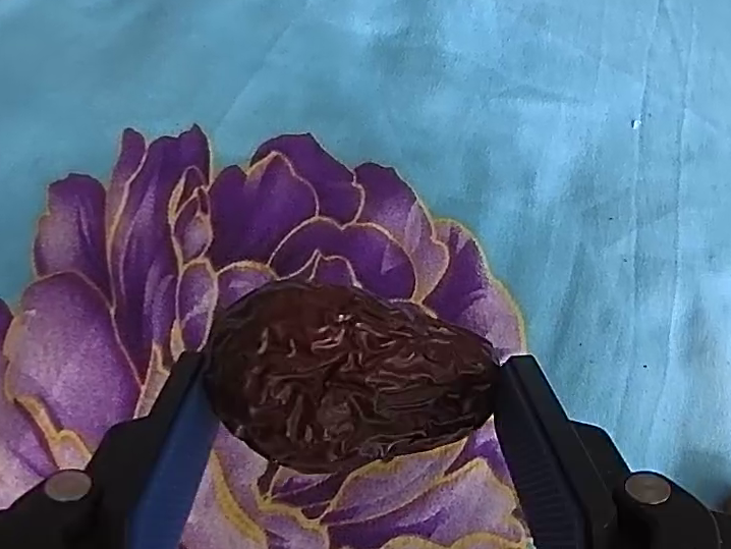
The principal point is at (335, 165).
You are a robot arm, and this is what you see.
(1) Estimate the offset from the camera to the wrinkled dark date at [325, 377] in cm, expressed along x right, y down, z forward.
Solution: -0.4, 3.0, 10.3
